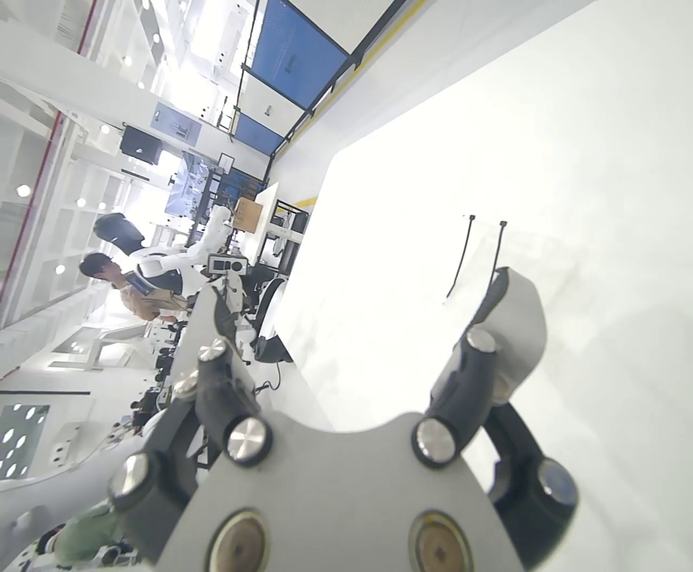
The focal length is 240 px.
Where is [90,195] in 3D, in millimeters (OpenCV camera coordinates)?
(-4197, -1132, 3719)

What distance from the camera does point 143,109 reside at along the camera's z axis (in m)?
3.57

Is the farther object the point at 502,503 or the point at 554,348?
the point at 554,348

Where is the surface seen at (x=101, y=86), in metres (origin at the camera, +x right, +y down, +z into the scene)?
(-3.550, -2.497, 3.264)

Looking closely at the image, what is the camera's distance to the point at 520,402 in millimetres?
202

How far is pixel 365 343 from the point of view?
0.40 metres

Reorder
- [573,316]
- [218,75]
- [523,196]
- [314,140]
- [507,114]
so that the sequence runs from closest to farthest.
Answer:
1. [573,316]
2. [523,196]
3. [507,114]
4. [314,140]
5. [218,75]

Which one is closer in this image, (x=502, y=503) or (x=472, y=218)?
(x=502, y=503)

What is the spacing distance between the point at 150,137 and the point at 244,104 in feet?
5.03

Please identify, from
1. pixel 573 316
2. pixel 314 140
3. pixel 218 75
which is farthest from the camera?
pixel 218 75

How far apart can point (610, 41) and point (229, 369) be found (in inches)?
15.37

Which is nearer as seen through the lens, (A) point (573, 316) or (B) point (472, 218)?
(A) point (573, 316)

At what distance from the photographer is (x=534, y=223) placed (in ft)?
0.77

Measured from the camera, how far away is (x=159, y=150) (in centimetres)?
382.3

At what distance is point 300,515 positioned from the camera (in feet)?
0.17

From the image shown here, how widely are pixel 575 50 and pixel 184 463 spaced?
42.3cm

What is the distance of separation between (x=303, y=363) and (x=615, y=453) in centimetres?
50.2

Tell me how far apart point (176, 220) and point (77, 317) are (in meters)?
1.98

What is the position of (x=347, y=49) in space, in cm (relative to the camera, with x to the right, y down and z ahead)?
(-14.2, -230.7, 252.8)

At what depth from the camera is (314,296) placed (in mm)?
605

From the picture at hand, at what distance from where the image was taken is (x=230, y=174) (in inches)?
166.42

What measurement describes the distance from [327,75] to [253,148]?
7.906 feet

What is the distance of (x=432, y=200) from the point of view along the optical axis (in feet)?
1.19
